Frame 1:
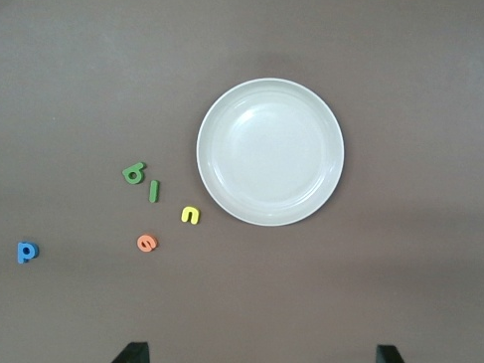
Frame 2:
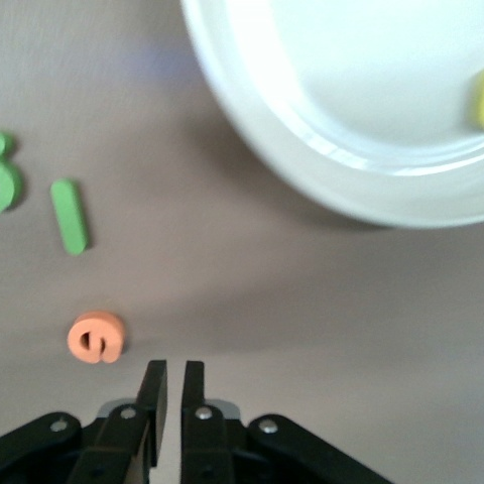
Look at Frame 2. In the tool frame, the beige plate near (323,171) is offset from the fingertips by 5.6 cm right, 8.8 cm up and 0.5 cm back.
